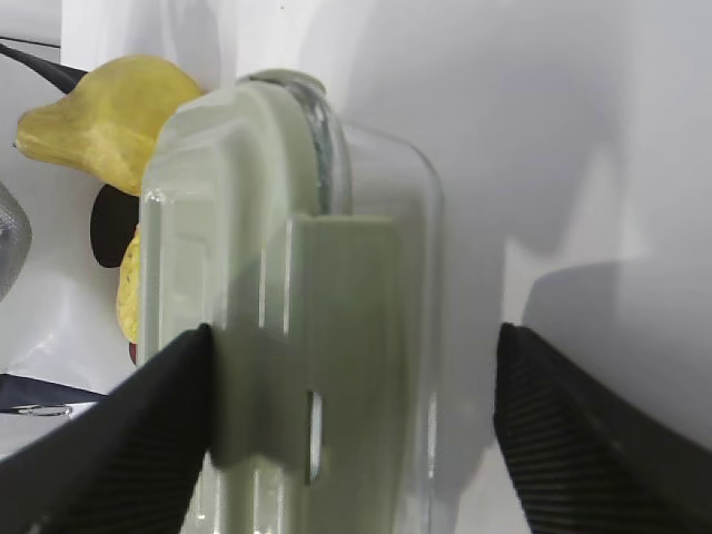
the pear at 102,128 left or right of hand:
Left
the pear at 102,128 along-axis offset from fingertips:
17.8 cm
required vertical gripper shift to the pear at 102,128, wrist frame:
1.3 cm up
